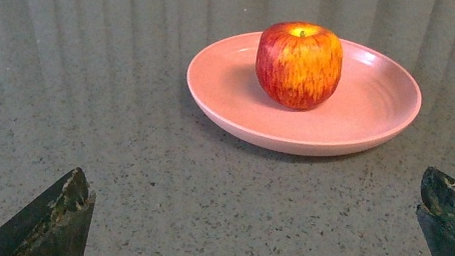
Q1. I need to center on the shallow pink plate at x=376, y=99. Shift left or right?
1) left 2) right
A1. 2

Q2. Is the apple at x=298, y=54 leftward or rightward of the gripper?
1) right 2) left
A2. 1

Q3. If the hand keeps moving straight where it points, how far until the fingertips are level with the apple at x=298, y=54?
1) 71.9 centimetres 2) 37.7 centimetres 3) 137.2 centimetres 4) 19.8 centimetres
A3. 4

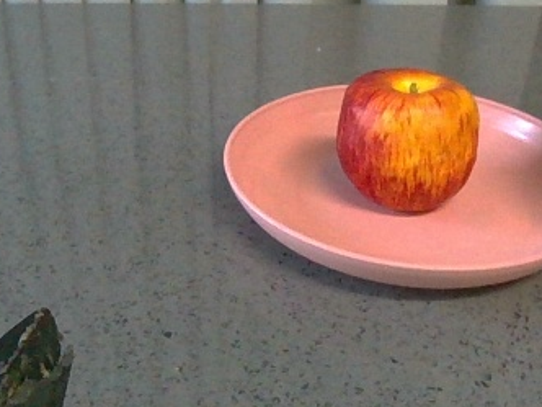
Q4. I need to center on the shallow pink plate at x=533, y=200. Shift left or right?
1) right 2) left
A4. 1

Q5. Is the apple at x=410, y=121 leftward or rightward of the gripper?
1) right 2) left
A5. 1

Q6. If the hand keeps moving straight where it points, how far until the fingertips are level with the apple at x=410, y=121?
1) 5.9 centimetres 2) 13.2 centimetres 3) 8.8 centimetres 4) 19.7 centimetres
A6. 4

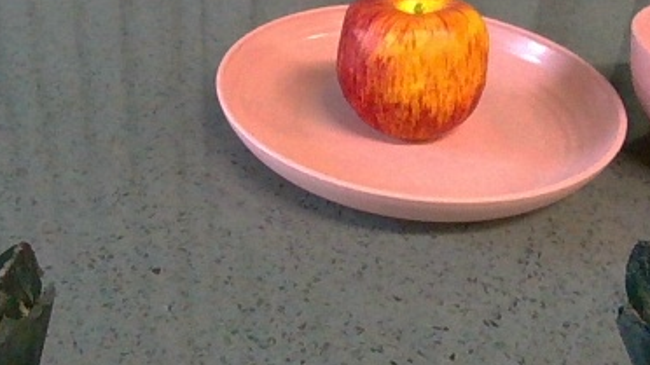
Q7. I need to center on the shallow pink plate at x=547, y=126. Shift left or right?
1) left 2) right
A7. 2

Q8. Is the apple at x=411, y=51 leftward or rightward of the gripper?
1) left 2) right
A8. 2

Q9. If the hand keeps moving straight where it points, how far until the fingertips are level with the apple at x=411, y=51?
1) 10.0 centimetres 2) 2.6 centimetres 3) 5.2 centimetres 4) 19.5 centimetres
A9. 4

